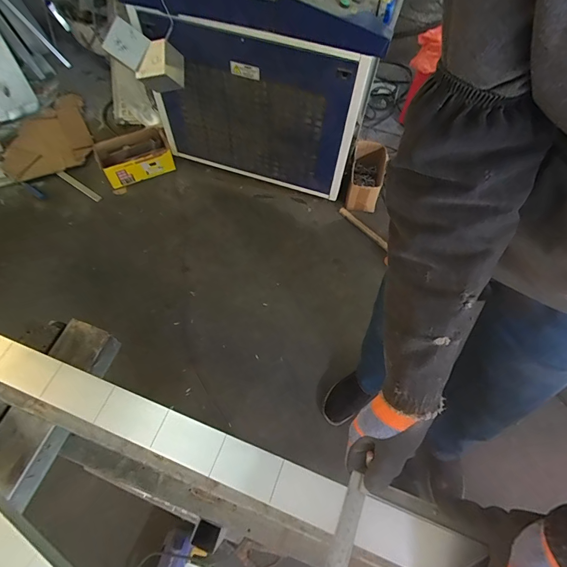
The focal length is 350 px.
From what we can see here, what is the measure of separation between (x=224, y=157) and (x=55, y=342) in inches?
41.50

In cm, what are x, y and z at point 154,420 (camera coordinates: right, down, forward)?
(-16.0, 16.9, 43.7)

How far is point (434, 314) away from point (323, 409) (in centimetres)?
86.2

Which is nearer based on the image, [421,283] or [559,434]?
[421,283]

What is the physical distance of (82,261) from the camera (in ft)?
4.328

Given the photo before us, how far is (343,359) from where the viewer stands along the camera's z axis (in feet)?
3.948

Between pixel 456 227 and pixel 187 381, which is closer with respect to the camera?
pixel 456 227

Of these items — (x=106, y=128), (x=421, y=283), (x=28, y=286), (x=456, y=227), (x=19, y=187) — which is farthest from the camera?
(x=106, y=128)

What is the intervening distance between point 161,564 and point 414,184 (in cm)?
106.5

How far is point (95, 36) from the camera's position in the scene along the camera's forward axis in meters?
1.622

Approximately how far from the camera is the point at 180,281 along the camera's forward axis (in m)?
1.336

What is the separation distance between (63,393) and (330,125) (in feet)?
3.485

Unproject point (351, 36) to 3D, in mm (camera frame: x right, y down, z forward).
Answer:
(178, -647, 925)

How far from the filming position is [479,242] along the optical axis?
0.320m

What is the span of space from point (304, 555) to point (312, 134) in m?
1.144

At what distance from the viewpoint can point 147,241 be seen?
4.506ft

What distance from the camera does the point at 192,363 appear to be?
3.912ft

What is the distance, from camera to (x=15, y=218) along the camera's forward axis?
1367mm

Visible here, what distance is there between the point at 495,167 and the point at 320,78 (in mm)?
885

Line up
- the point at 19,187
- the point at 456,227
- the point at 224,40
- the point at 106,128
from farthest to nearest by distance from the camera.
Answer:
the point at 106,128 → the point at 19,187 → the point at 224,40 → the point at 456,227

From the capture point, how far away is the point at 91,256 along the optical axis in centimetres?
133.0

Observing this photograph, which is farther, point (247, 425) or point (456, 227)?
point (247, 425)

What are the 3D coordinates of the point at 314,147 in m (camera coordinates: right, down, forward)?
(0.108, -0.483, 1.249)
